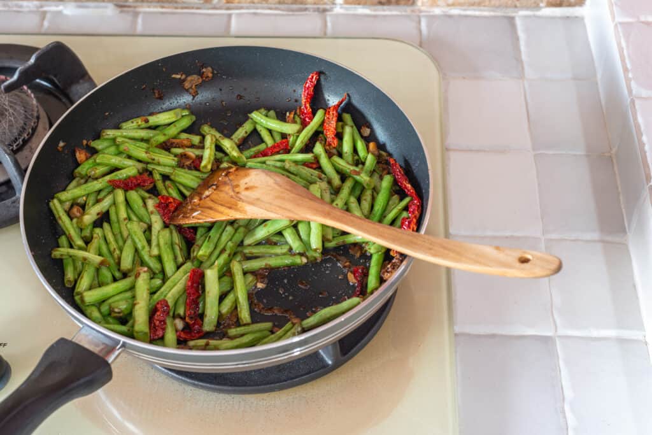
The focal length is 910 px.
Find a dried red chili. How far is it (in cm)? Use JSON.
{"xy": [411, 193], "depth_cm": 64.5}
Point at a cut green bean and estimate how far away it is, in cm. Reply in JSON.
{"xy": [329, 314], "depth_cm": 60.4}
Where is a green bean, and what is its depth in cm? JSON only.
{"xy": [95, 185], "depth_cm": 67.3}
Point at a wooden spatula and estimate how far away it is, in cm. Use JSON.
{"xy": [306, 207], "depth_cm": 59.8}
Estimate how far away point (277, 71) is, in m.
0.729
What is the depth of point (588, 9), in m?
0.812
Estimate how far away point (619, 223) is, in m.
0.694
